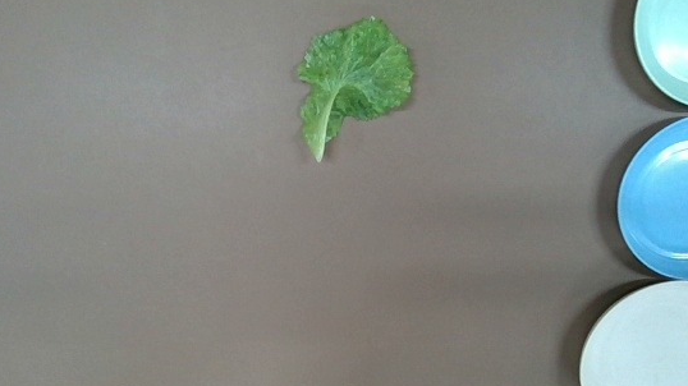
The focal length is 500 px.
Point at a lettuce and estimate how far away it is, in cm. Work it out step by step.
Position in the image: (356, 68)
Endpoints: (301, 110), (398, 42)
Span in the image = √((398 − 301)² + (110 − 42)²) = 118 px
Real span ≈ 13.7 cm
Depth = focal length × real span / span in the image = 500 × 13.7 / 118 = 58.1 cm
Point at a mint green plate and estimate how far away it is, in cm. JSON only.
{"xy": [683, 5], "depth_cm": 54.7}
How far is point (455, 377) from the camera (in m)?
0.66
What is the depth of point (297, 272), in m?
0.63
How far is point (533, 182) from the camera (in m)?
0.60
